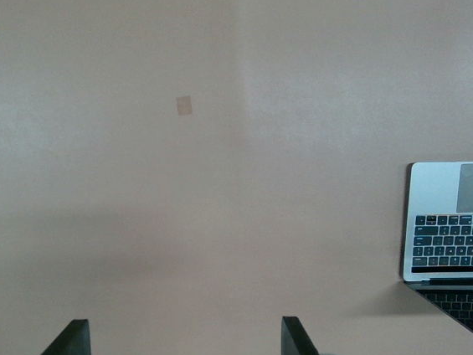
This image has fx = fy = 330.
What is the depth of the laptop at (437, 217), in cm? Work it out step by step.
Physical size ~ 23.4 cm
Edges: (437, 162), (437, 306)
Apparent size = 306 - 162 = 144 px
Depth = focal length * physical size / apparent size = 330 * 23.4 / 144 = 53.6 cm
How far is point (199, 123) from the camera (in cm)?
54.3
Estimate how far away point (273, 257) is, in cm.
57.4
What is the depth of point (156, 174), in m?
0.556
